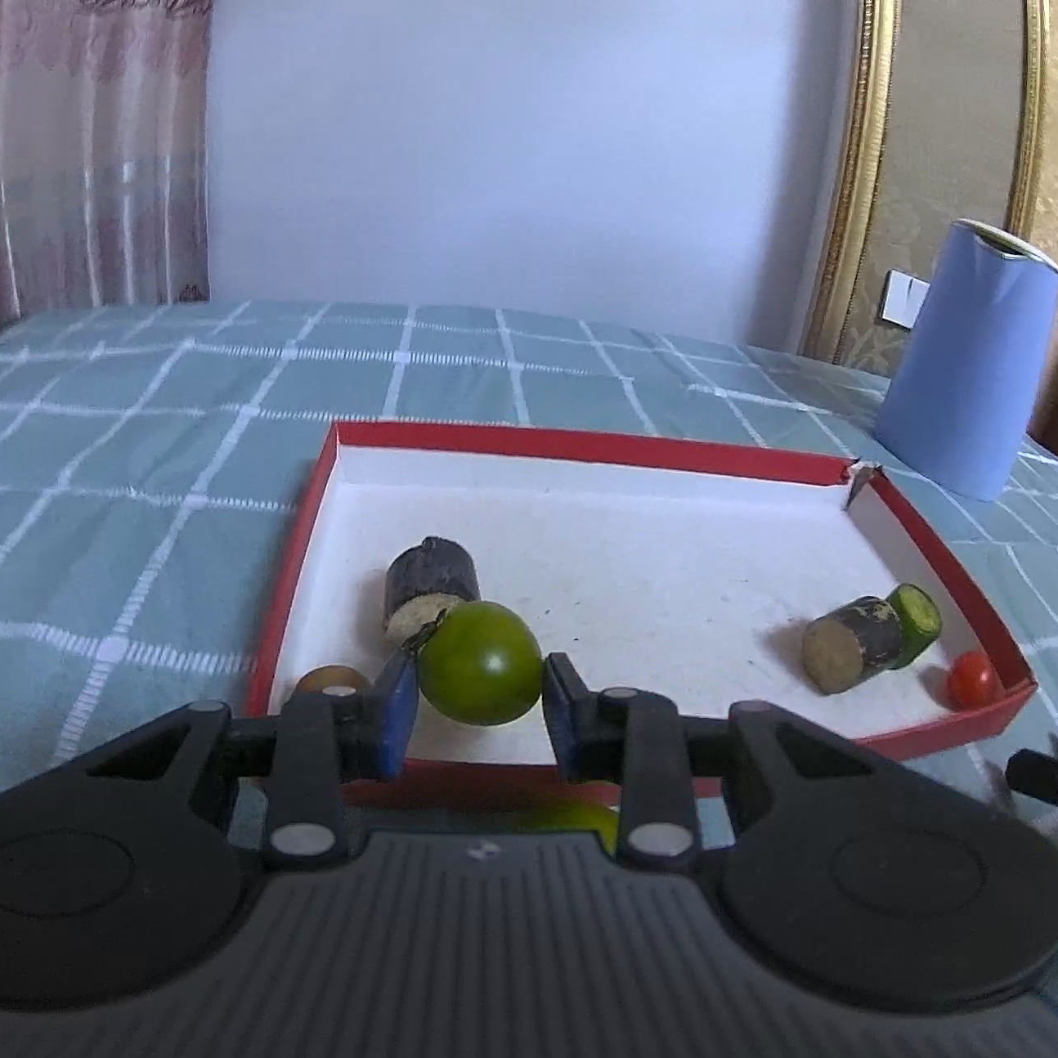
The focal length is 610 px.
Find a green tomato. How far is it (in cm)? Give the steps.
Pixel: (479, 665)
Opposite edges: (479, 601), (479, 724)
Span in pixels = 724 - 601 = 123 px
Actual span ≈ 3.2 cm
Depth = focal length · actual span / span in pixels = 610 · 3.2 / 123 = 15.9 cm
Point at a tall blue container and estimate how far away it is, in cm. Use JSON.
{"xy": [956, 411], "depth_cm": 38.9}
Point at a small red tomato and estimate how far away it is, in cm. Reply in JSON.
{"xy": [974, 684], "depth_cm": 19.7}
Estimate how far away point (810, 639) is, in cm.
22.1
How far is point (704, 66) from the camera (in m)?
0.770
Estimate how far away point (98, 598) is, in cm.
21.5
